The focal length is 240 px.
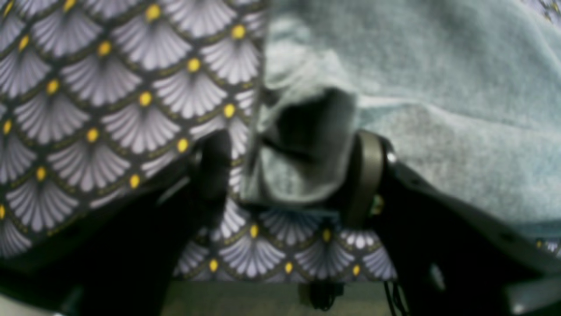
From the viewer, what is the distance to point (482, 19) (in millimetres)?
107

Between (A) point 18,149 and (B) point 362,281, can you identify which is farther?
(B) point 362,281

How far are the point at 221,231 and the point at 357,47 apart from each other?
10.6cm

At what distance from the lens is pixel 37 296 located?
43 mm

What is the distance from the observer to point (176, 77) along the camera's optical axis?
0.108m

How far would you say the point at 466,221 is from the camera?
0.190 ft

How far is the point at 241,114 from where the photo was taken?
0.113 meters

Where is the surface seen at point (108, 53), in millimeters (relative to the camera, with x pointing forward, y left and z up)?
(103, 77, 47)

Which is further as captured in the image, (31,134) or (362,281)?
(362,281)

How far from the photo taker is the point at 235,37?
0.110m

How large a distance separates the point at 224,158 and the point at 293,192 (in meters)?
0.034

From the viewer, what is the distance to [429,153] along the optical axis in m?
0.104

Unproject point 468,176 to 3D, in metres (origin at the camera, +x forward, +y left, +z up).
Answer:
(0.104, -0.081, -0.007)

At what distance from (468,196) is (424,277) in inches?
2.24

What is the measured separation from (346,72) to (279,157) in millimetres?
50

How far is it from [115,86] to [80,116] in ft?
0.064

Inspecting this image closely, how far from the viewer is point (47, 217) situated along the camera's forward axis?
0.337 ft

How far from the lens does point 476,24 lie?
4.23 inches

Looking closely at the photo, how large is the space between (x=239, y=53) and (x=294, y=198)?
7.1 cm

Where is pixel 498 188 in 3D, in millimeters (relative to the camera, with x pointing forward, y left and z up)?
(104, -95, -13)
